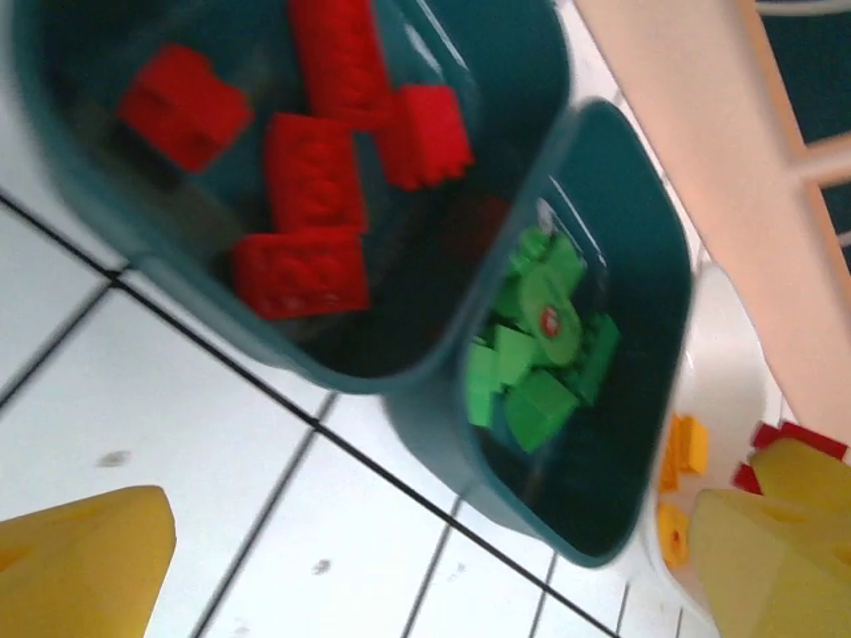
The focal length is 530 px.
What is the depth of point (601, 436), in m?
0.326
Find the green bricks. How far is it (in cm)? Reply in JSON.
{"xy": [532, 386], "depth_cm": 30.9}
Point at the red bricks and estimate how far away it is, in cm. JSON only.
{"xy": [313, 174], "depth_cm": 21.6}
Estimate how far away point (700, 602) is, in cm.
36.1
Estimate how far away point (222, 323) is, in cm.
17.6
